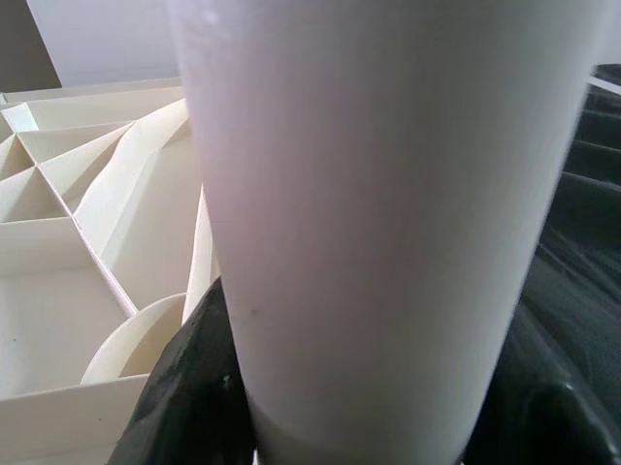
distance camera to the surface at (x=168, y=146) = 310 millimeters.
the surface at (x=59, y=177) depth value = 251 millimeters.
lens-to-surface at (x=257, y=442) distance = 65 millimeters.
